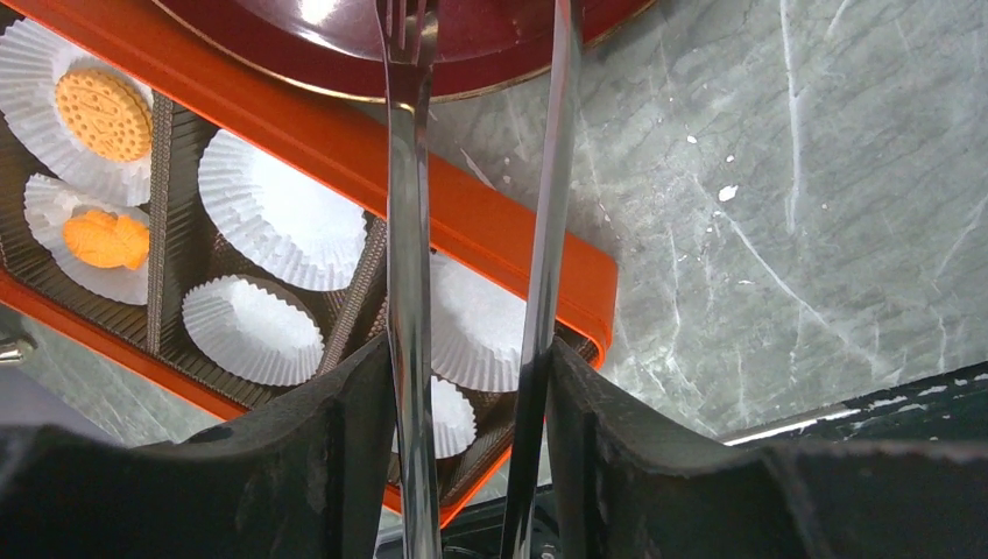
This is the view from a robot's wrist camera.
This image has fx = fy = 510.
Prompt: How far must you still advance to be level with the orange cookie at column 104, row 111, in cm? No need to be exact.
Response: About 15 cm.

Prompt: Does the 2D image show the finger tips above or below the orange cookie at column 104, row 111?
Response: Below.

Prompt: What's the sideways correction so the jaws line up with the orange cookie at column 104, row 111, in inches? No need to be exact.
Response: 8 in to the left.

